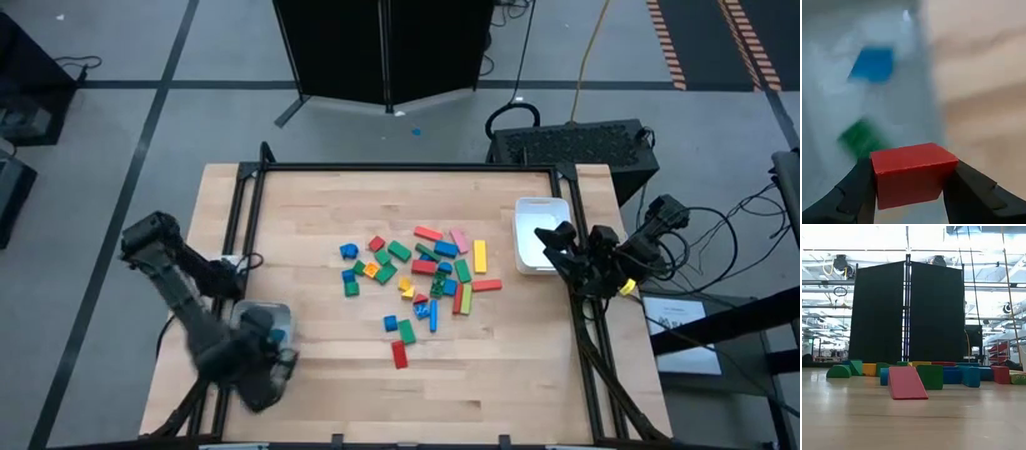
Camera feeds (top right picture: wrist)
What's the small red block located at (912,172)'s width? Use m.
Roughly 0.030 meters.

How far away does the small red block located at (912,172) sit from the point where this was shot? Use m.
0.085 meters from the camera.

